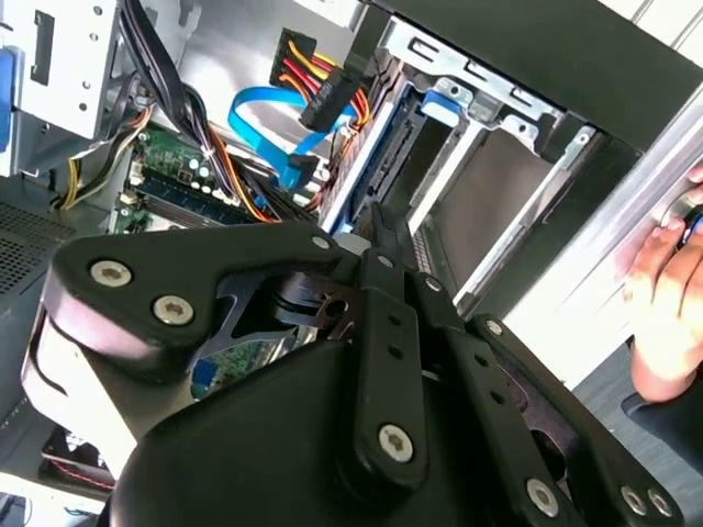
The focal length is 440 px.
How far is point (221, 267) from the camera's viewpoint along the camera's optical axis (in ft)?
0.294

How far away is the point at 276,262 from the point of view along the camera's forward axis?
0.335 ft

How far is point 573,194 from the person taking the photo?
0.631 ft

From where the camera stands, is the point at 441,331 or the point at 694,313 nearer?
the point at 441,331

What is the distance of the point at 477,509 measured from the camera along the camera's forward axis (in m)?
0.070

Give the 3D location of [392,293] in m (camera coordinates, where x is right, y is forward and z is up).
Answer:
(0.011, 0.111, -0.009)

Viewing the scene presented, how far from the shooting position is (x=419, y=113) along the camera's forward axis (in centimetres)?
19.6

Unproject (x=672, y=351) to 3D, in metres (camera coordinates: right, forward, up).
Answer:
(0.307, 0.409, -0.088)

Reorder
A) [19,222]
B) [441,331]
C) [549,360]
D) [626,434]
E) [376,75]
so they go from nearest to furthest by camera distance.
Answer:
1. [441,331]
2. [376,75]
3. [19,222]
4. [549,360]
5. [626,434]

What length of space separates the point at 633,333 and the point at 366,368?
506 mm

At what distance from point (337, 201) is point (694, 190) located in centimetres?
33.3

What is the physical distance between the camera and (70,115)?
18.7 cm

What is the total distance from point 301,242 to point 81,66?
0.139 meters

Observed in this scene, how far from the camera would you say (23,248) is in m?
0.309

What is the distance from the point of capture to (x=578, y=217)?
198 mm

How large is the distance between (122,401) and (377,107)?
0.667 ft

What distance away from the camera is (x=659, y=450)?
191.3 cm

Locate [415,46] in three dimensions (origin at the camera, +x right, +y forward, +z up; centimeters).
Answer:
(2.5, 16.7, 8.2)

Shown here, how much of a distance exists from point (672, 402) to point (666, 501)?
0.577m

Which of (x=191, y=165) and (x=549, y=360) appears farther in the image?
(x=549, y=360)

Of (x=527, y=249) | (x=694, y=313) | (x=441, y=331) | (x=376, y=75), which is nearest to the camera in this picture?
(x=441, y=331)

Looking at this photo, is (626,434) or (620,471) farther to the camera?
(626,434)

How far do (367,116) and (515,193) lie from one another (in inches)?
3.88
